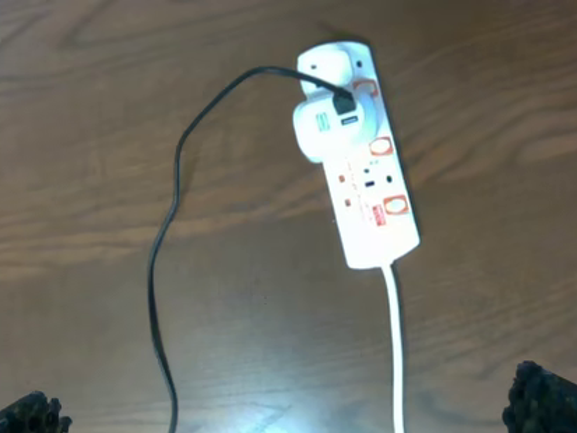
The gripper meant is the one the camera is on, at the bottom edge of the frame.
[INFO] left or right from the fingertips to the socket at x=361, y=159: right
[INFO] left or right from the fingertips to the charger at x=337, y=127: right
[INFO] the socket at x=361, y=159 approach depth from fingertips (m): 0.326
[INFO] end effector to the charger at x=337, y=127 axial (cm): 31.1
